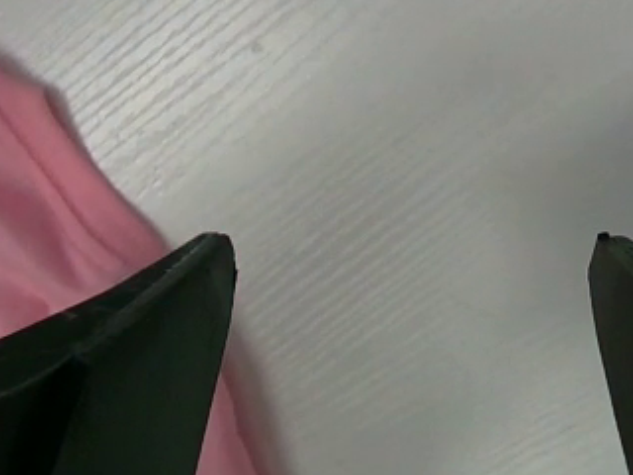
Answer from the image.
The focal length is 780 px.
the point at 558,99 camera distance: 23 centimetres
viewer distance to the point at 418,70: 24 centimetres
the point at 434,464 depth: 27 centimetres
